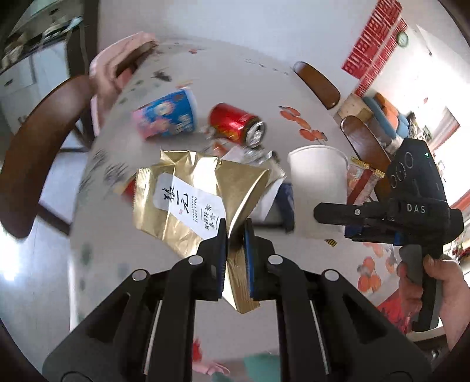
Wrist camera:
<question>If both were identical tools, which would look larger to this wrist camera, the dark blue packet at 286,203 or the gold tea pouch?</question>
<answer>the gold tea pouch</answer>
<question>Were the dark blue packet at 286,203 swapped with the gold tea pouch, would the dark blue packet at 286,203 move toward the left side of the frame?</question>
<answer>yes</answer>
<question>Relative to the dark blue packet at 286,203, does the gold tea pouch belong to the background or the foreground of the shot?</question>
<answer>the foreground</answer>
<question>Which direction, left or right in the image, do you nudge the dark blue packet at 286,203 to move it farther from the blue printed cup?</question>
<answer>right</answer>
